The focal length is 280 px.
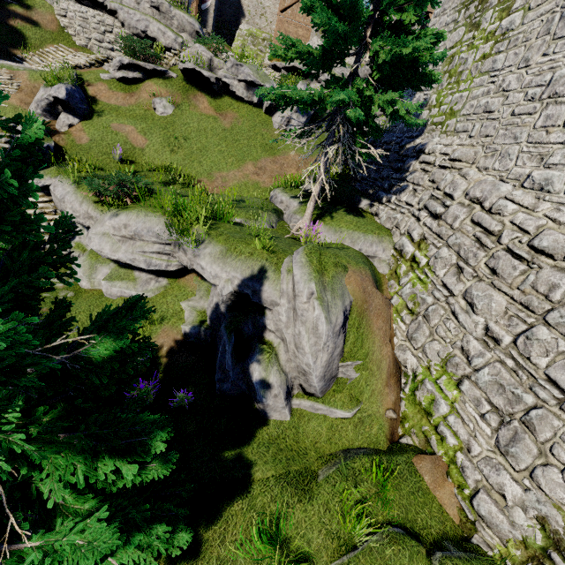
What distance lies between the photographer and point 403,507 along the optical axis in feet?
16.1

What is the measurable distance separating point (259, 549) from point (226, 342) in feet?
11.3

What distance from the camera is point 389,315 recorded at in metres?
6.65

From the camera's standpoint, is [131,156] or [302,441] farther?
[131,156]

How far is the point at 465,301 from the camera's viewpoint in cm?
614

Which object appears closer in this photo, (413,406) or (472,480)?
(472,480)

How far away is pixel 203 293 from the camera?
7793mm

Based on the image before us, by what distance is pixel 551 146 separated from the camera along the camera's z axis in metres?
5.61

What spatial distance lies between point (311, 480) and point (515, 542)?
319 cm

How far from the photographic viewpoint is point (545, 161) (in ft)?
18.6

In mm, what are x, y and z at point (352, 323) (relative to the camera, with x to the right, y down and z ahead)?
(1587, 928, 6387)

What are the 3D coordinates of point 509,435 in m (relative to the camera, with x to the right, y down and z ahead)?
(3.78, 2.55, 4.70)

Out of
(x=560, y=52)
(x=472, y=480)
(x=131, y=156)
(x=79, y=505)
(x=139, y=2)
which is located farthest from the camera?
(x=139, y=2)

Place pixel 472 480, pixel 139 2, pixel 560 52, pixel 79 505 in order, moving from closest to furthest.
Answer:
pixel 79 505, pixel 472 480, pixel 560 52, pixel 139 2

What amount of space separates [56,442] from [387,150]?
12.9m

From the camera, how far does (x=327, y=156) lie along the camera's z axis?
8688 millimetres

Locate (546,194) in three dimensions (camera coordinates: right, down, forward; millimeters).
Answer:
(5152, -1717, 5523)

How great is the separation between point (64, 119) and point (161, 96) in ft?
16.3

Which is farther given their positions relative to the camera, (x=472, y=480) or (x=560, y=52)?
(x=560, y=52)

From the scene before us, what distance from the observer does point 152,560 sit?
3.64m

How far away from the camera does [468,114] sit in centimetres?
813

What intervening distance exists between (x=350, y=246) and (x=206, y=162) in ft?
31.6

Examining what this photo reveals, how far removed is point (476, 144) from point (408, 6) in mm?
3834
